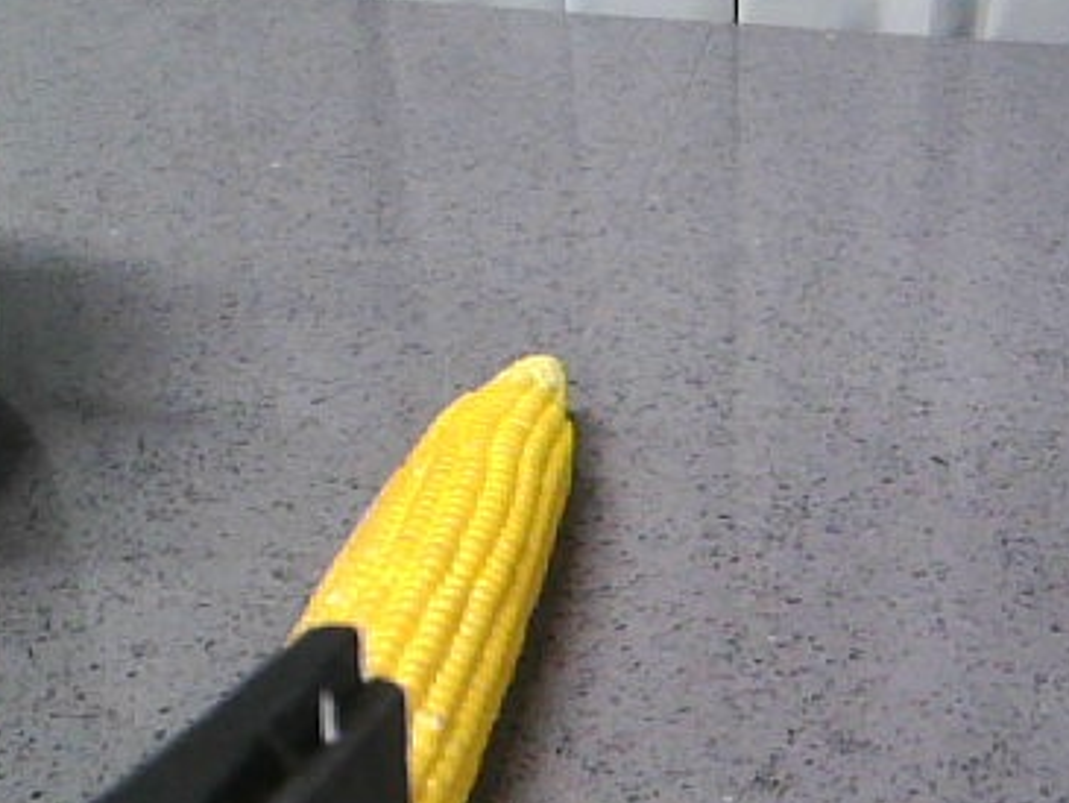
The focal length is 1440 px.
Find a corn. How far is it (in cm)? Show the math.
Location: (440, 572)
Opposite edges: (334, 566), (521, 634)
Size in pixels = √((521 - 334)² + (634 - 566)²) = 199 px
Real size ≈ 4.6 cm
Depth = focal length × real size / size in pixels = 1440 × 4.6 / 199 = 33.3 cm
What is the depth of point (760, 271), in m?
0.542
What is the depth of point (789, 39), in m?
0.743
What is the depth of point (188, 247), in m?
0.545
